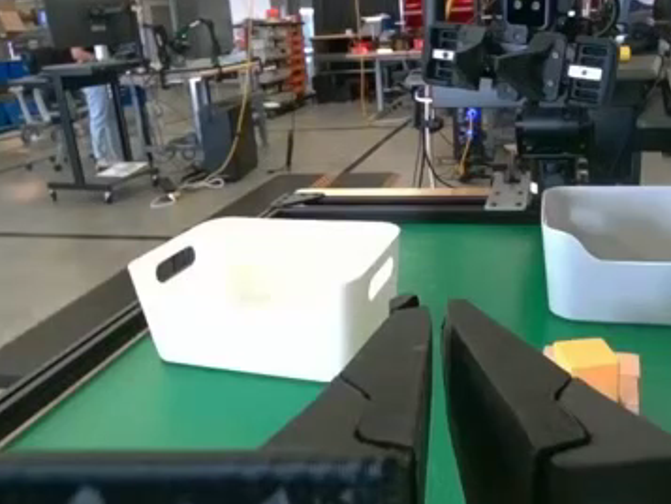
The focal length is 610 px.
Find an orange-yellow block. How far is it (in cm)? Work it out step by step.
Position in the image: (587, 356)
Endpoints: (559, 341), (617, 375)
Apparent size = √((617 - 559)² + (375 - 341)²) = 67 px
Physical size ≈ 4.2 cm
Depth = focal length × physical size / apparent size = 610 × 4.2 / 67 = 38.2 cm
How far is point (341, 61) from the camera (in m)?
5.544
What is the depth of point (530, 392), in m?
0.071
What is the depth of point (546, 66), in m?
0.560
